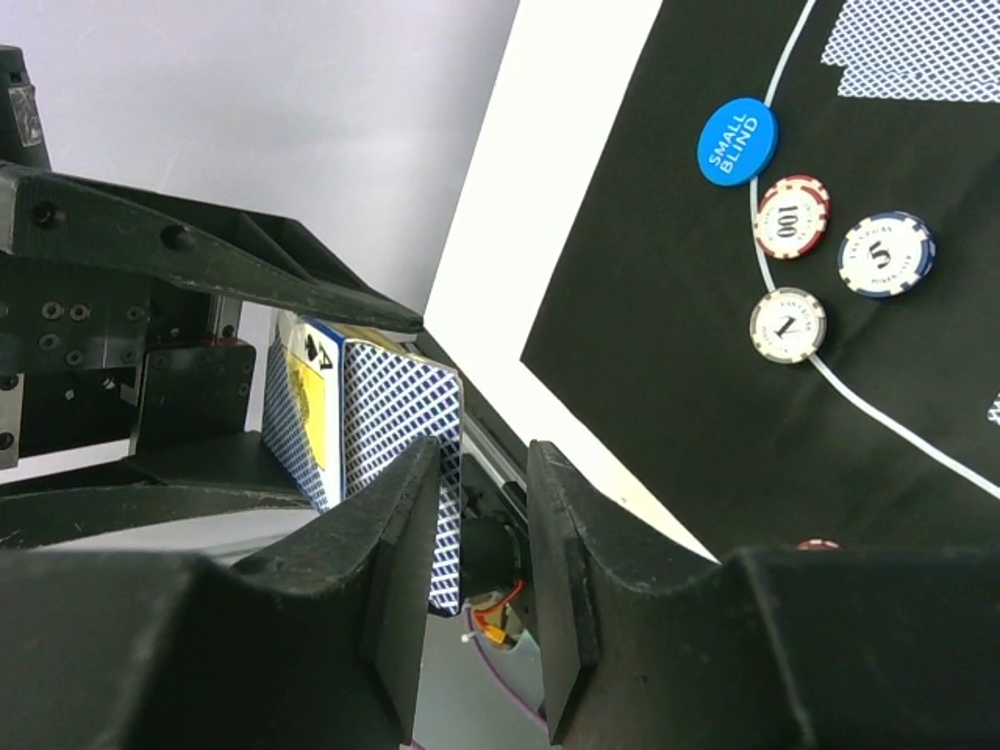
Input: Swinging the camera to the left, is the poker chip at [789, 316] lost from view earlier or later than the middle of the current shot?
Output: Earlier
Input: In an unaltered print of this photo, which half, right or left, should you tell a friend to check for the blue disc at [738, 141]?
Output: Right
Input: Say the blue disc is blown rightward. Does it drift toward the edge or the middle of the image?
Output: The edge
